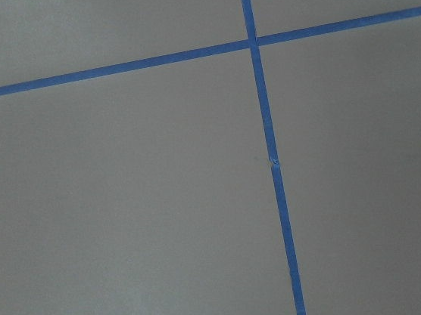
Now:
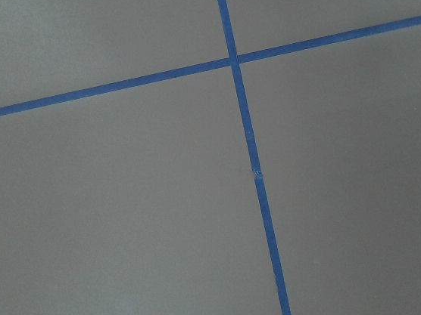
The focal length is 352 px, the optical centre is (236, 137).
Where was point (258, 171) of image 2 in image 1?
[275, 160]
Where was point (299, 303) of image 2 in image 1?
[313, 297]
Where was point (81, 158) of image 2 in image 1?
[89, 141]
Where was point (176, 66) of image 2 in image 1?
[192, 46]
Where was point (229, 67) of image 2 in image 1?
[248, 49]
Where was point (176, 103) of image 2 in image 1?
[191, 86]
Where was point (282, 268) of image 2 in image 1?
[297, 261]
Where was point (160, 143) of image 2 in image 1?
[173, 128]
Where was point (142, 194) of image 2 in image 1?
[153, 180]
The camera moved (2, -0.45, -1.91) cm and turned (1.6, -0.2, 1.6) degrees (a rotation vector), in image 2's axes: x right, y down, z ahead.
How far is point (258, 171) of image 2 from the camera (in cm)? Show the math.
In image 1: (275, 160)
Lens distortion: small
Without the rotation = (275, 160) rotated by (-1.6, 0.2, -1.6) degrees = (277, 169)
Disparity in x = 277 − 258 = 19 px
Pixels from centre = 277 − 236 = 41 px
Depth = (focal length × move right − pixels from centre × move ahead) ÷ disparity = (352 × 2 − 41 × (-1.91)) ÷ 19 = (704 − (-78.31)) ÷ 19 = 782.31 ÷ 19 = 41.2 cm
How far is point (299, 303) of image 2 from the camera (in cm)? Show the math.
In image 1: (313, 297)
Lens distortion: small
Without the rotation = (313, 297) rotated by (-1.6, 0.2, -1.6) degrees = (320, 307)
Disparity in x = 320 − 299 = 21 px
Pixels from centre = 320 − 236 = 84 px
Depth = (focal length × move right − pixels from centre × move ahead) ÷ disparity = (352 × 2 − 84 × (-1.91)) ÷ 21 = (704 − (-160.44)) ÷ 21 = 864.44 ÷ 21 = 41.2 cm
